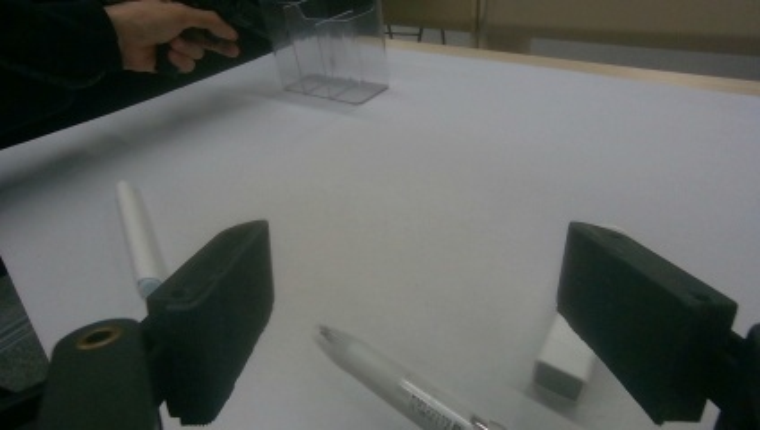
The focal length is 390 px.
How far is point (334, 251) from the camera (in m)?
0.25
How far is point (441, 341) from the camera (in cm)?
18.9
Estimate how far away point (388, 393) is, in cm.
17.2
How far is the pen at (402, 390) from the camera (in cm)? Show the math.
True size ≈ 1.6 cm
Opposite edges: (393, 407), (412, 375)
Size in pixels = sqrt((412 - 393)^2 + (407 - 375)^2) = 37 px
Distance = focal length * true size / size in pixels = 390 * 1.6 / 37 = 16.9 cm
